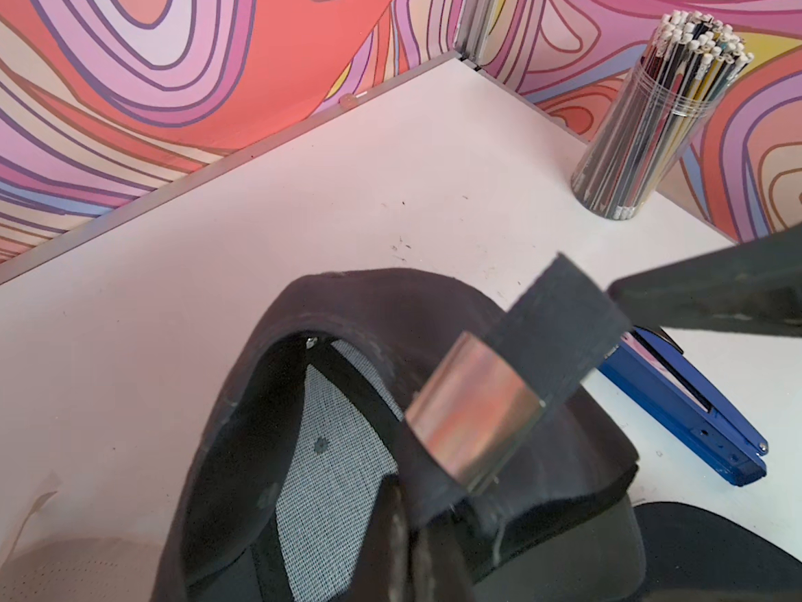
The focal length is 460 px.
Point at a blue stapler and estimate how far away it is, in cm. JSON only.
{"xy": [649, 370], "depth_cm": 37.8}
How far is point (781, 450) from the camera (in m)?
0.387
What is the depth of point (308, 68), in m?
0.536
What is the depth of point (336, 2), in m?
0.512
